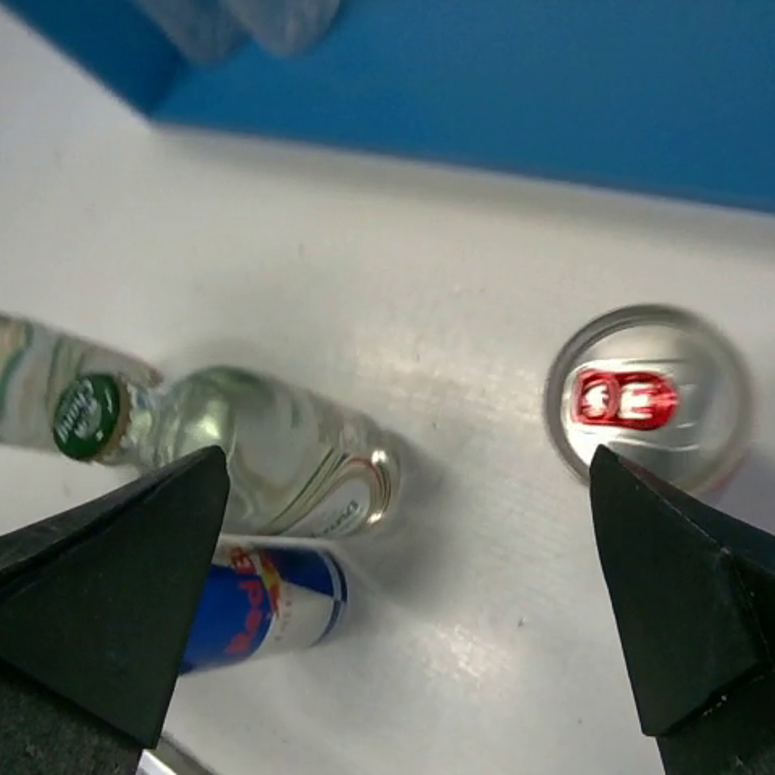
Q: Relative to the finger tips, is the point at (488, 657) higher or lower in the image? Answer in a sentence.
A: In the image, the point at (488, 657) appears lower than the finger tips.
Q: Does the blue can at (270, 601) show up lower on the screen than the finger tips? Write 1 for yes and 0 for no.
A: 1.
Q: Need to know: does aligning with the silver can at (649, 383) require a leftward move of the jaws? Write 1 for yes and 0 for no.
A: 0
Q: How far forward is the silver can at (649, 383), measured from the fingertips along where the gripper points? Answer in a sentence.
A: The forward distance from the fingertips along the gripper's pointing direction to the silver can at (649, 383) is 21 mm.
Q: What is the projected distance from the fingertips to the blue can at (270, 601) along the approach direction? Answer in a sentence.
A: Moving straight along its axis, the tool tip reaches the level of the blue can at (270, 601) after 17 mm.
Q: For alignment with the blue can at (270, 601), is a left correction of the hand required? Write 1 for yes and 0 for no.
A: 1
